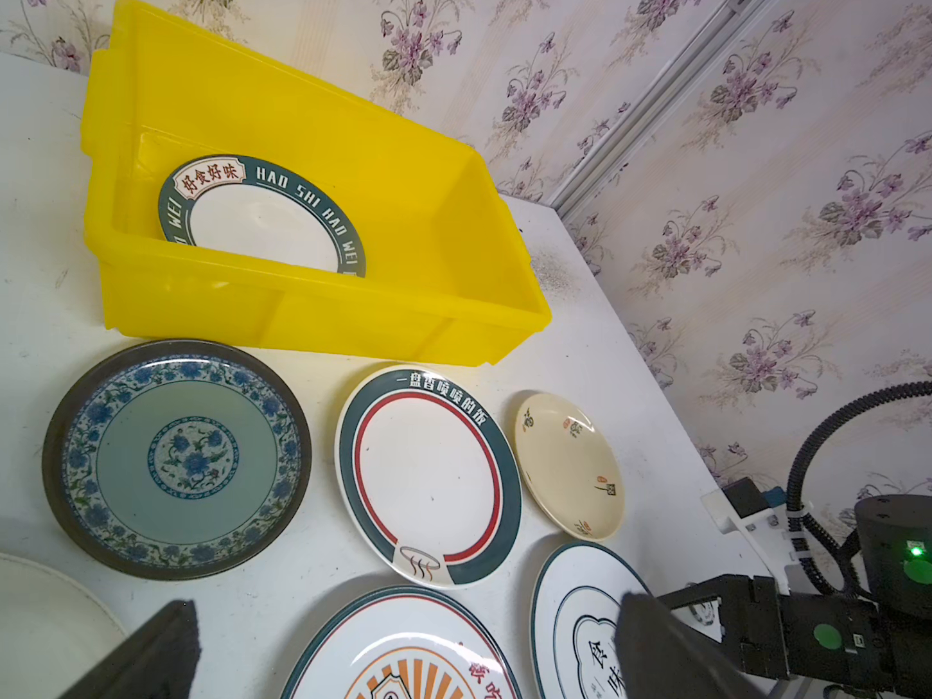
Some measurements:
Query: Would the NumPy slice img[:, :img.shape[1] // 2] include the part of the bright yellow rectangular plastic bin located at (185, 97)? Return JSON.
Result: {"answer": "yes"}
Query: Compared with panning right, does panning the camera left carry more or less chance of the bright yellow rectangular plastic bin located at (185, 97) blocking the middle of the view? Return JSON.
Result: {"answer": "more"}
